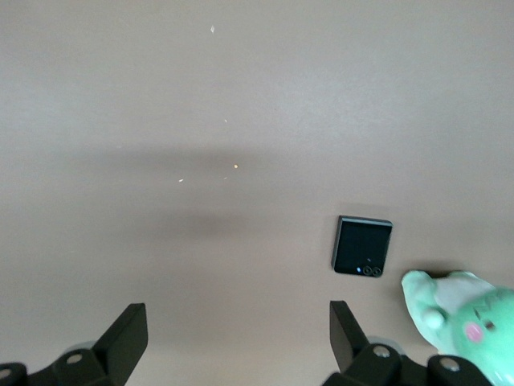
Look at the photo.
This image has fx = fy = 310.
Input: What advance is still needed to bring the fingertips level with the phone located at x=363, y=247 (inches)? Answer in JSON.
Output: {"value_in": 10.5}
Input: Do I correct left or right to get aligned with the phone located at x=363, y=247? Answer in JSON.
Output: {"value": "right"}
